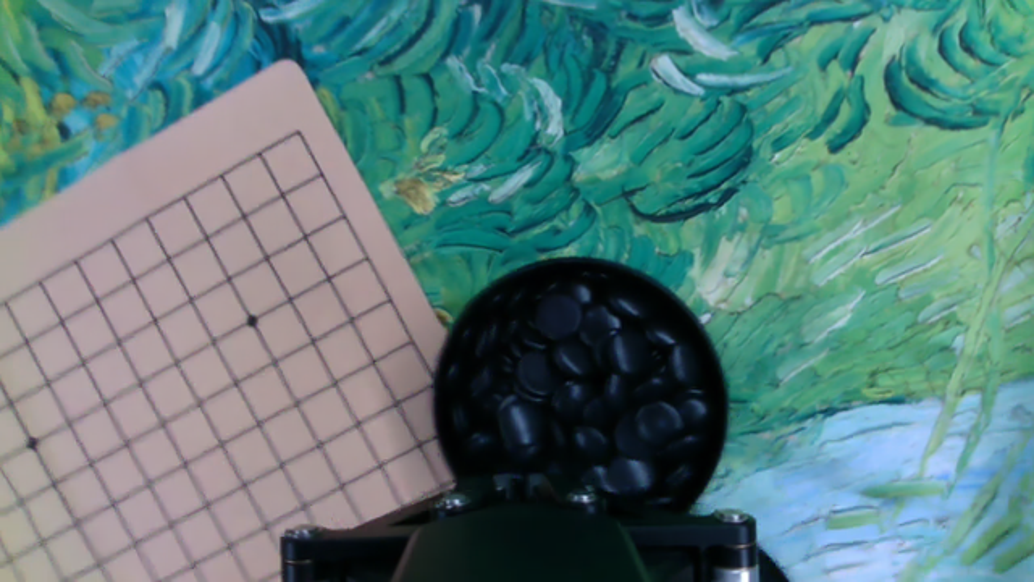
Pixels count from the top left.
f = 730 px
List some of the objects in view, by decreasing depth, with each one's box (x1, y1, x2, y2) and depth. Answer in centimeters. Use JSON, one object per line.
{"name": "black go stone", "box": [498, 396, 546, 453], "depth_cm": 33.1}
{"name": "black go stone", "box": [517, 351, 562, 398], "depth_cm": 32.9}
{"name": "black go stone", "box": [536, 294, 582, 341], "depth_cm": 32.9}
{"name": "black go stone", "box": [572, 427, 611, 464], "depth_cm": 32.8}
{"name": "black go stone", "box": [607, 458, 656, 496], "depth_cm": 32.7}
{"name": "black go stone", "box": [553, 382, 593, 424], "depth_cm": 32.7}
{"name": "black go stone", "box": [578, 306, 622, 346], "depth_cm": 32.7}
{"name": "black go stone", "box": [553, 340, 595, 377], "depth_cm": 32.6}
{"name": "black bowl", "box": [435, 259, 729, 511], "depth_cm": 32.6}
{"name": "black go stone", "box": [583, 398, 616, 430], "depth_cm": 32.5}
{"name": "black go stone", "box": [614, 412, 654, 459], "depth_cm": 32.4}
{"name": "black go stone", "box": [609, 289, 649, 318], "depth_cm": 32.4}
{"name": "black go stone", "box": [603, 375, 630, 412], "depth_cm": 32.0}
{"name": "black go stone", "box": [606, 330, 651, 377], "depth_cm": 32.0}
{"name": "black go stone", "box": [635, 401, 683, 446], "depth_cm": 32.0}
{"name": "black go stone", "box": [645, 322, 680, 348], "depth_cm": 32.0}
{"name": "black go stone", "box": [630, 377, 672, 406], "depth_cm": 31.9}
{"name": "black go stone", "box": [669, 344, 700, 386], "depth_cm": 31.8}
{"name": "black go stone", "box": [674, 391, 709, 428], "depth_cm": 31.8}
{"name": "black go stone", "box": [661, 435, 704, 462], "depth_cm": 31.8}

